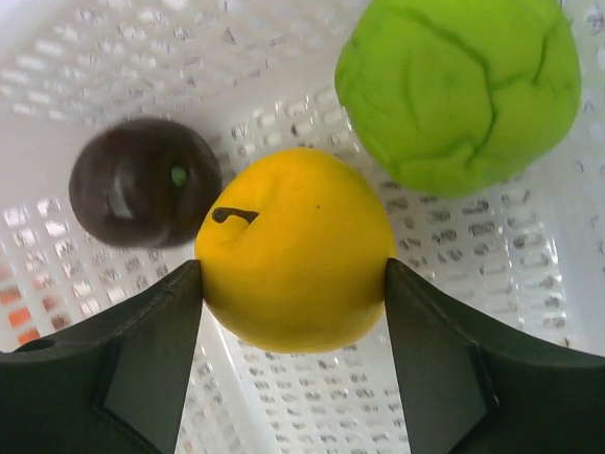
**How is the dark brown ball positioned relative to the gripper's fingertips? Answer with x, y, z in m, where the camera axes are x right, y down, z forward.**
(-0.061, -0.035, 0.017)

